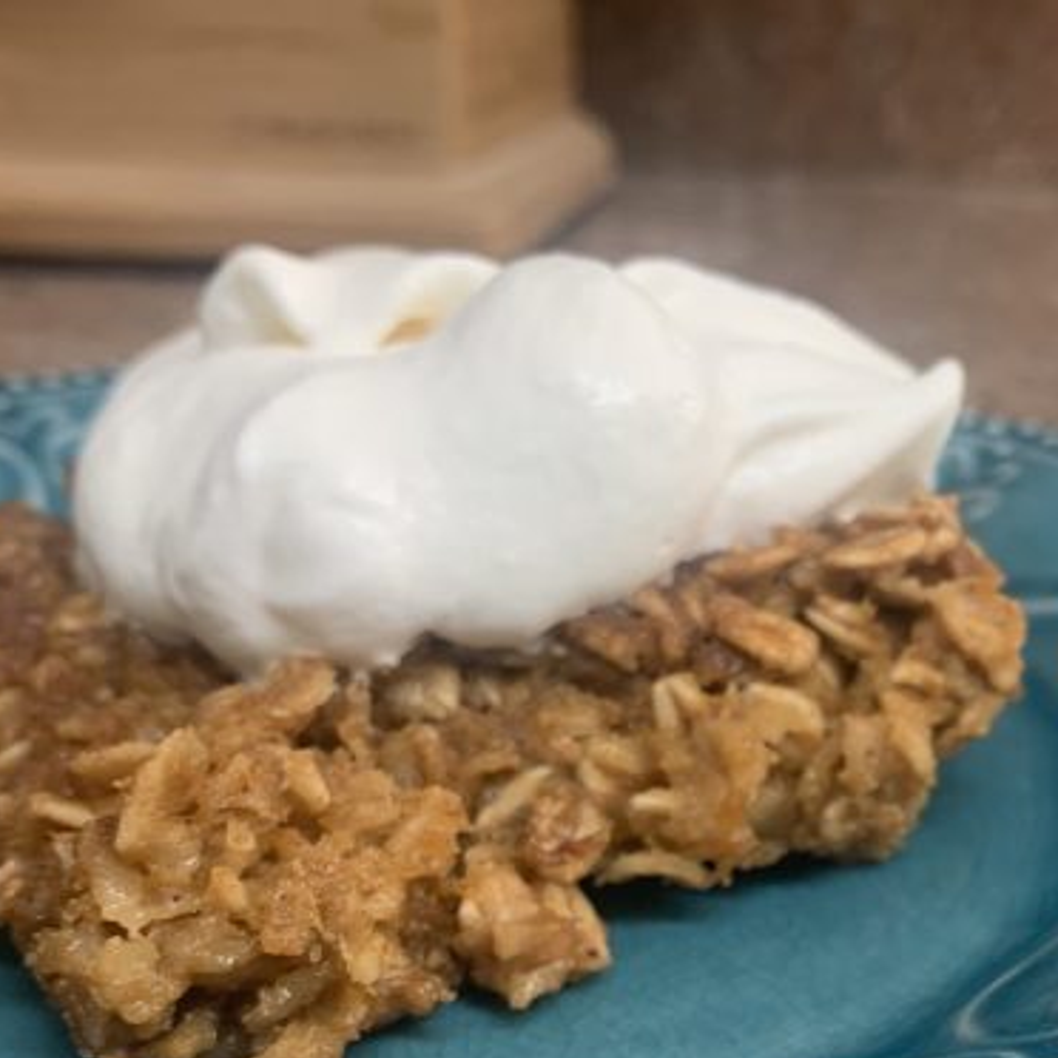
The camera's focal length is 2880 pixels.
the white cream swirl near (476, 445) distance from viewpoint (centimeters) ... 22
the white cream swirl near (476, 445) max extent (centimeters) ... 7
